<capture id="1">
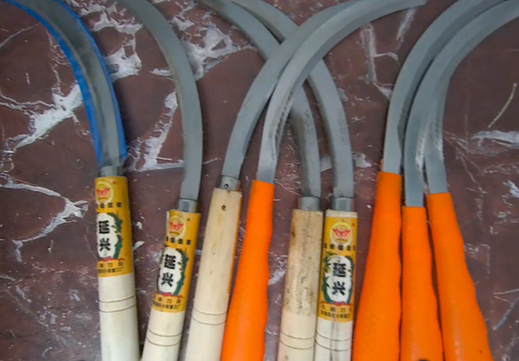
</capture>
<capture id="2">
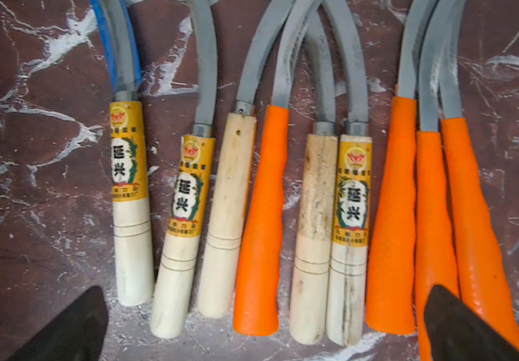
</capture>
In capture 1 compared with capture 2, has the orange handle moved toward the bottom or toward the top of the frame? toward the bottom
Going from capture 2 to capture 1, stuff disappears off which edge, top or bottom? bottom
